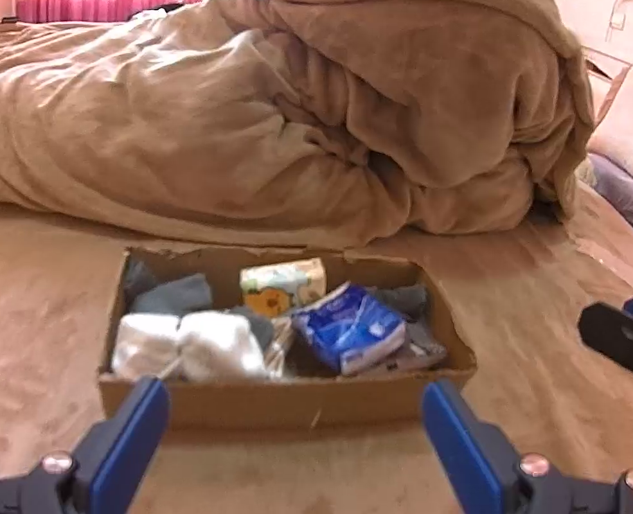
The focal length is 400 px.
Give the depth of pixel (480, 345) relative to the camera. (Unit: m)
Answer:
0.367
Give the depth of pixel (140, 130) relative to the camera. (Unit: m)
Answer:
0.371
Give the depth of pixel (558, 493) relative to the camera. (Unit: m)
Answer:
0.057
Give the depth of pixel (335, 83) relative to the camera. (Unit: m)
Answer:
0.417
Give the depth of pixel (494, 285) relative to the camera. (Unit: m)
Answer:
0.462
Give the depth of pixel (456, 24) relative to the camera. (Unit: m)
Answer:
0.288
